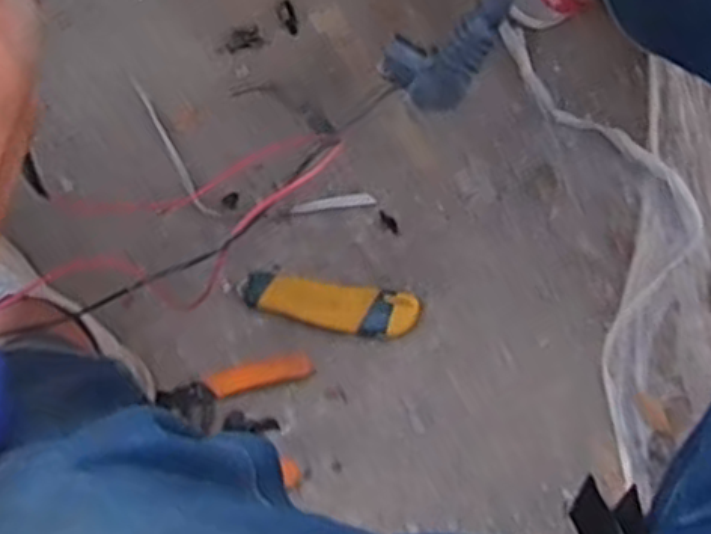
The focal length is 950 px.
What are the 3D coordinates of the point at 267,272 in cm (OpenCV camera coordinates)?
(-7.6, 0.4, 84.5)

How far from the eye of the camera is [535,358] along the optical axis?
2.664 ft

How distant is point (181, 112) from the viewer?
906 millimetres

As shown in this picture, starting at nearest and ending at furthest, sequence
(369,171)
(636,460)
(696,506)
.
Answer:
(696,506)
(636,460)
(369,171)

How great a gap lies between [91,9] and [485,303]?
0.48m

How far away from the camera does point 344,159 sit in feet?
2.90

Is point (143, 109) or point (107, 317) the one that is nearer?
point (107, 317)

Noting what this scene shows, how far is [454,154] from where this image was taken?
0.88m

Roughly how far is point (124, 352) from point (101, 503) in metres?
0.46

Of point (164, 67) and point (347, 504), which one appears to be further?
point (164, 67)

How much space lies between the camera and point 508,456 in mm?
788

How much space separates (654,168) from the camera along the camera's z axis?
33.92 inches

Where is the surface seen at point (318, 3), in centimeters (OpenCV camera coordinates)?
(-3.6, -26.1, 93.9)

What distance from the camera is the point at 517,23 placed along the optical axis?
911 millimetres

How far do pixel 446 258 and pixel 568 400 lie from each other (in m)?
0.16

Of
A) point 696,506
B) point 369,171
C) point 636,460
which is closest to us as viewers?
point 696,506

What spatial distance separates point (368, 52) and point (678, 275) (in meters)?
0.36

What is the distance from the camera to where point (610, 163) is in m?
0.87

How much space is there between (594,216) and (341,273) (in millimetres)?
235

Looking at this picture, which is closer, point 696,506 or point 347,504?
point 696,506

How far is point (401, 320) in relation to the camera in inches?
32.26

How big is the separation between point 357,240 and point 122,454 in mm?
504

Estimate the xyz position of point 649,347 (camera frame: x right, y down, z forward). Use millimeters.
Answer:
(255, 70, 809)
